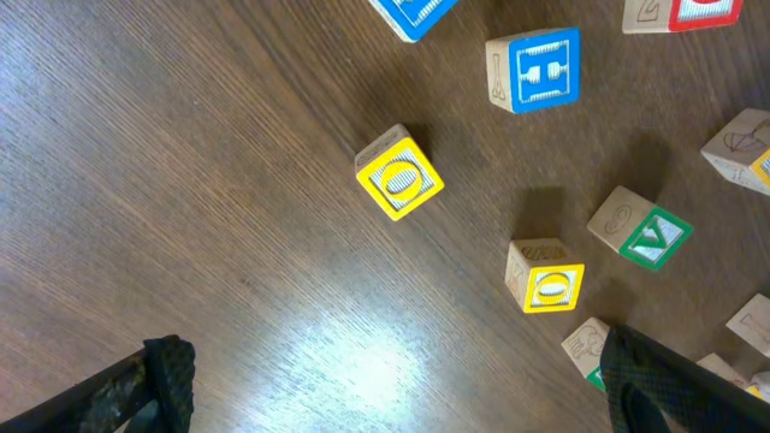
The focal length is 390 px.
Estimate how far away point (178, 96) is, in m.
0.185
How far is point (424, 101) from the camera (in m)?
0.195
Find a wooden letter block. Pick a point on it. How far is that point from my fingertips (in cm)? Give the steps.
Where the fingertips would meet: pixel (380, 355), depth ≈ 9.5 cm
Wooden letter block: pixel (544, 271), depth ≈ 20.5 cm
Ahead = object depth − fingertip depth = 20.5 − 9.5 = 11.0 cm
Right of the fingertips ≈ 8.5 cm
Down from the fingertips ≈ -0.5 cm
Distance = √(ahead² + right² + down²) = √(11.0² + 8.5² + (-0.5)²) = 13.9 cm
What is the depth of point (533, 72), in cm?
16.3
